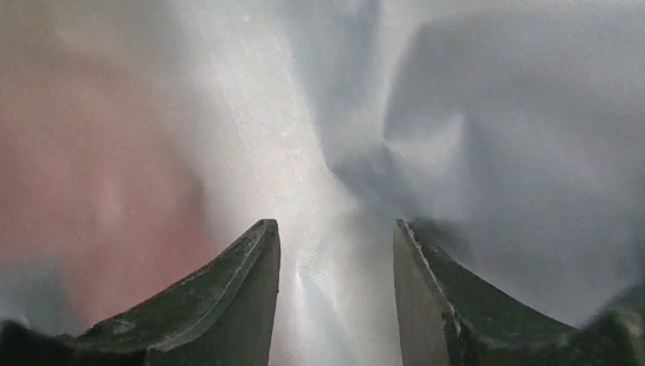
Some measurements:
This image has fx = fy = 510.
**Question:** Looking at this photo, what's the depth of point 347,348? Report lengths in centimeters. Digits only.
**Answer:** 18.0

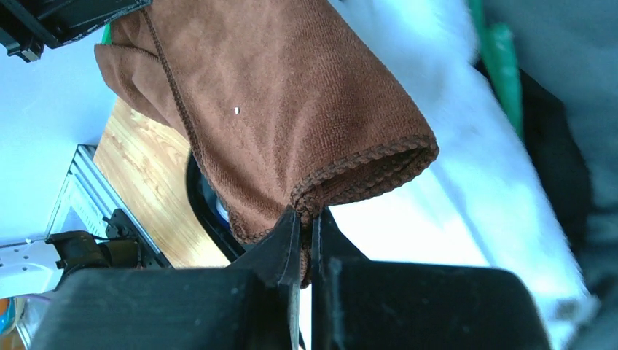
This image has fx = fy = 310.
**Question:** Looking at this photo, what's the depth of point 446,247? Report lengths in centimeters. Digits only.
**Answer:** 24.5

